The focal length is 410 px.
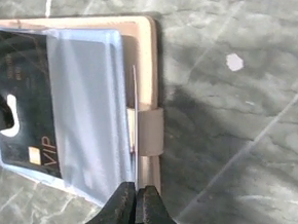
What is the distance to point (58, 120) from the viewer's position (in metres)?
0.227

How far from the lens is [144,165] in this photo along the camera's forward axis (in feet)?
0.627

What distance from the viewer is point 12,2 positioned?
24.9 centimetres

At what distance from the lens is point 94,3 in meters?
0.205

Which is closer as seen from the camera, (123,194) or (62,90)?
(123,194)

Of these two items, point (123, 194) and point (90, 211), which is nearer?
point (123, 194)

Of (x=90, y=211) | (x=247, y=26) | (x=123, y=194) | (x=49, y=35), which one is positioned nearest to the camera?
(x=123, y=194)

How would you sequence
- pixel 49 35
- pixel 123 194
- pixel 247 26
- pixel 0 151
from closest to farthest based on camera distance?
pixel 123 194 < pixel 247 26 < pixel 49 35 < pixel 0 151

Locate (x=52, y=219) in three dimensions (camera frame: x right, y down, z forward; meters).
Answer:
(-0.066, 0.074, 0.274)

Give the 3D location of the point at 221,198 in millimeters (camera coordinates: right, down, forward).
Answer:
(32, 39, 178)

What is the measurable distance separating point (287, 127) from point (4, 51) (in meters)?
0.173

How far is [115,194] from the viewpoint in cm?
13.0

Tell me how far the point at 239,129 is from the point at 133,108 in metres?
0.051

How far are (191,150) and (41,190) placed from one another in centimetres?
13.7

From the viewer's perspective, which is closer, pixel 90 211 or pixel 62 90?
pixel 62 90

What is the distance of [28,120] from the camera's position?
0.247 m

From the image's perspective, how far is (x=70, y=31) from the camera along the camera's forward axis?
0.681 ft

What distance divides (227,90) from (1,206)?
234 millimetres

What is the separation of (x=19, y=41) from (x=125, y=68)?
0.269 feet

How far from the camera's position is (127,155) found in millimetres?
193

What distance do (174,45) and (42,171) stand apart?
126 millimetres

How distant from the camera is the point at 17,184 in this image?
297 mm

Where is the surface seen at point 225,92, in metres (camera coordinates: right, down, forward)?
(0.031, -0.008, 0.166)
